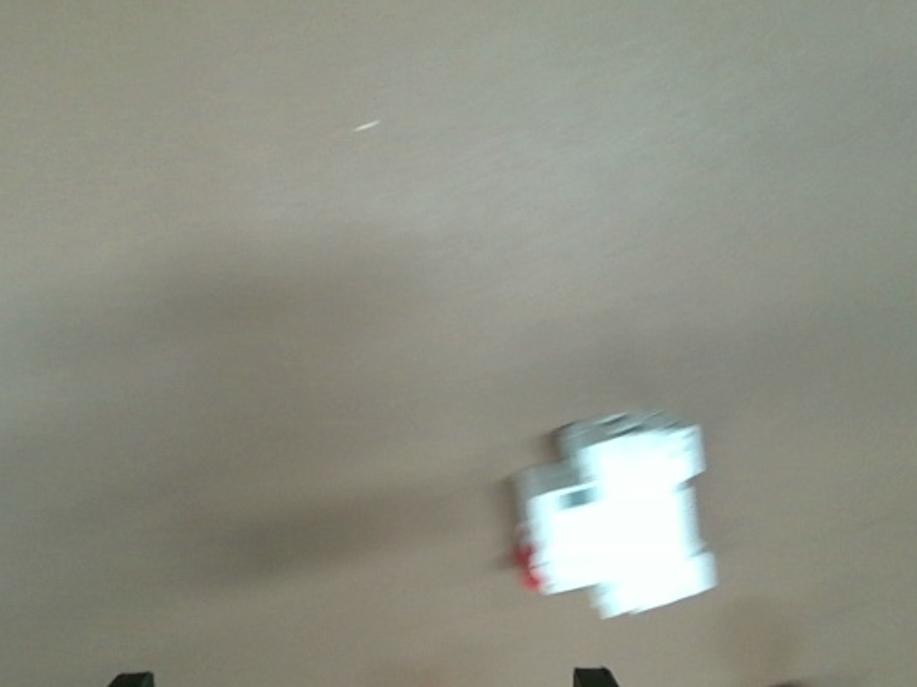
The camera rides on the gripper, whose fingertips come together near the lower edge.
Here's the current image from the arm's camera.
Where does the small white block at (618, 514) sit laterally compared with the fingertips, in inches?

My estimate is 3.8 inches to the right.

